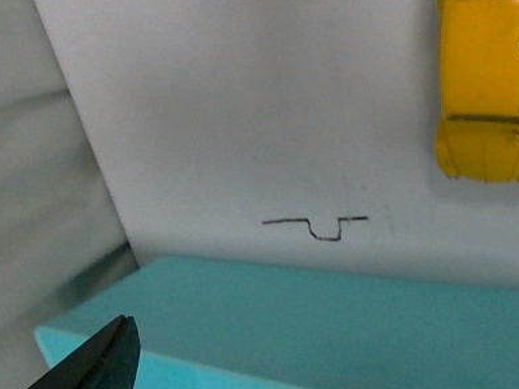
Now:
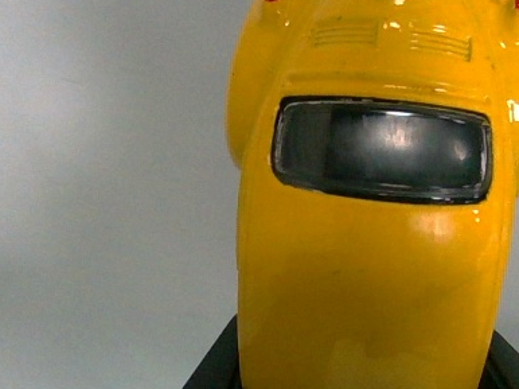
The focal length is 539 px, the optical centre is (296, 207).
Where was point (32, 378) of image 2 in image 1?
[213, 145]
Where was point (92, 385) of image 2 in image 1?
[254, 147]
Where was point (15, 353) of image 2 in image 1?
[203, 125]
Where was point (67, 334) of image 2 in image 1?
[241, 107]
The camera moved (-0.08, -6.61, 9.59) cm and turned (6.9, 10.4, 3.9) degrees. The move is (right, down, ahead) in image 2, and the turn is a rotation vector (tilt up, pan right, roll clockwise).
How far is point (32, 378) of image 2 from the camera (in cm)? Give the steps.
Same point in image 1: (213, 145)
Lens distortion: small
Corrected for the turn = (213, 145) rotated by (-6.9, -10.4, -3.9) degrees = (108, 218)
Shift in y = 218 - 378 = -160 px
Pixels from centre = 218 - 207 = 11 px
Depth = (focal length * move down - pixels from centre * move ahead) / shift = (539 * (-6.61) - 11 * 9.59) / (-160) = (-3562.79 - 105.49) / (-160) = -3668.28 / (-160) = 22.9 cm
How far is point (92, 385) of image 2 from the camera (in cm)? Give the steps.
Same point in image 1: (254, 147)
Lens distortion: small
Corrected for the turn = (254, 147) rotated by (-6.9, -10.4, -3.9) degrees = (152, 218)
Shift in y = 218 - 385 = -167 px
Pixels from centre = 218 - 207 = 11 px
Depth = (focal length * move down - pixels from centre * move ahead) / shift = (539 * (-6.61) - 11 * 9.59) / (-167) = (-3562.79 - 105.49) / (-167) = -3668.28 / (-167) = 22.0 cm
